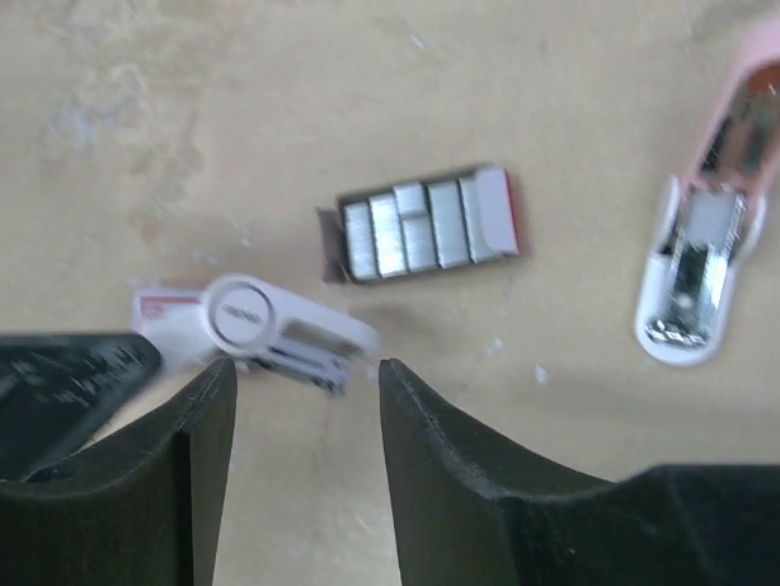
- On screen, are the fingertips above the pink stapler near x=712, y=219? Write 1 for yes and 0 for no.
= 0
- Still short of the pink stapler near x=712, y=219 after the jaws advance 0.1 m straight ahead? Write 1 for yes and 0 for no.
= 0
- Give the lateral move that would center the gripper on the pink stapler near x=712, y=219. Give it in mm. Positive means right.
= 137
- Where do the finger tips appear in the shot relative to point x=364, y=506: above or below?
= above
